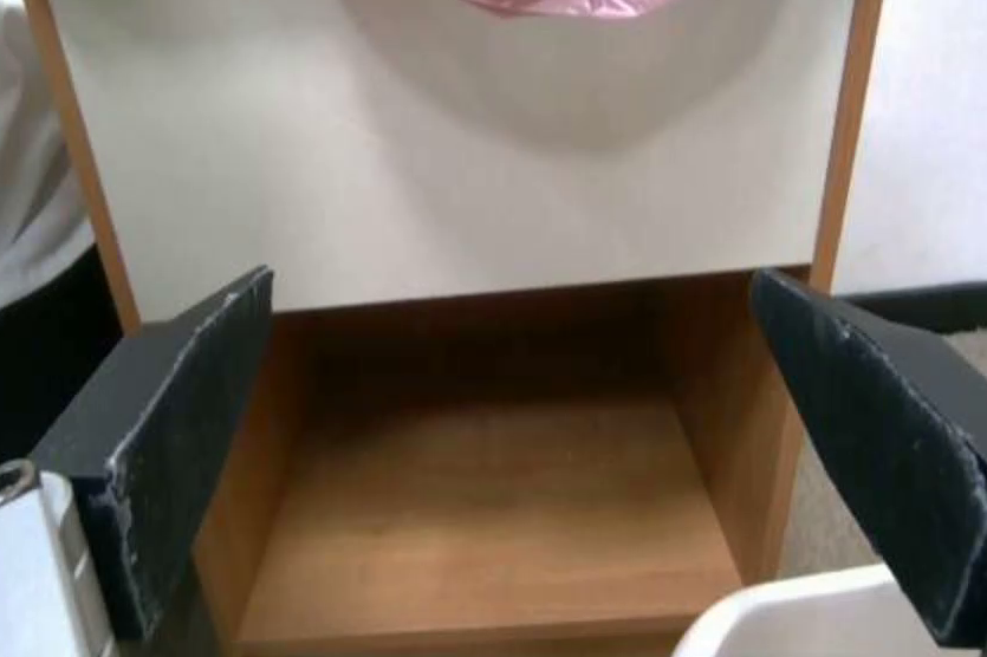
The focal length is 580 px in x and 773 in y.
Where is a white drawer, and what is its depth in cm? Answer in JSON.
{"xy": [305, 114], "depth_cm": 25.9}
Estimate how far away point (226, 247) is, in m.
0.286
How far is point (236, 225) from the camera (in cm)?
28.1
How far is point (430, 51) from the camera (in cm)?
24.7
